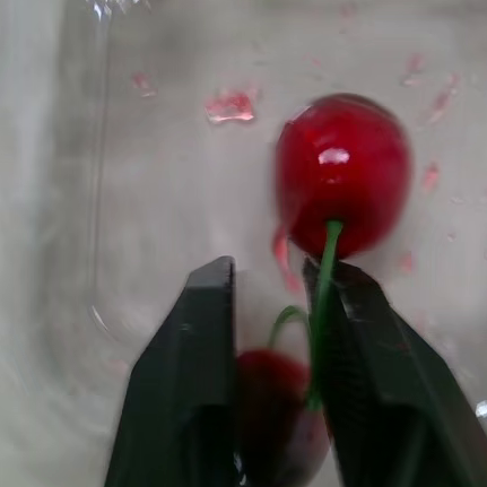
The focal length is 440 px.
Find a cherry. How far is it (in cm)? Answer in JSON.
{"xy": [341, 153], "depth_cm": 8.7}
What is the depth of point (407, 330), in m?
0.069
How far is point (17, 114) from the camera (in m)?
0.105
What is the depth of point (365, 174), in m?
0.086
